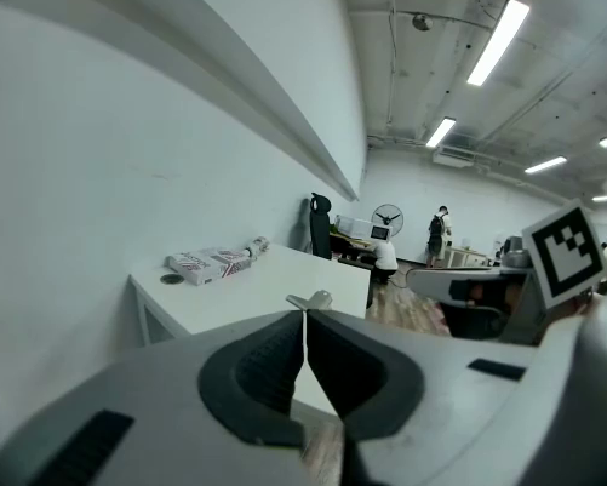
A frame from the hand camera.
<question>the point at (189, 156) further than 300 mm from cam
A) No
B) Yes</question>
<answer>B</answer>
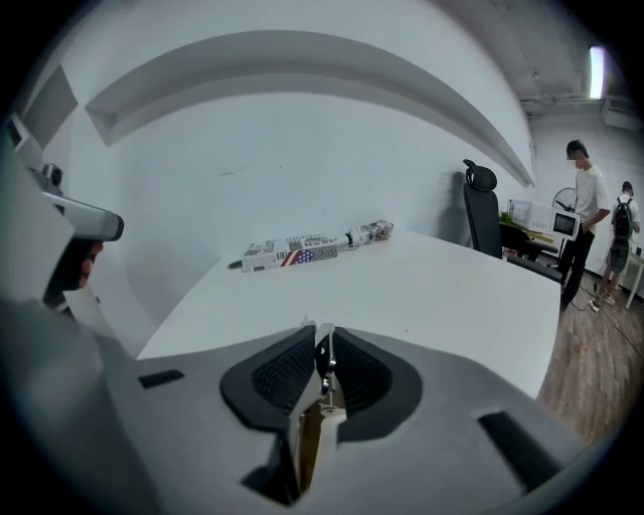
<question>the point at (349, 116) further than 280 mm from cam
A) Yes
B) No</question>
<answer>A</answer>
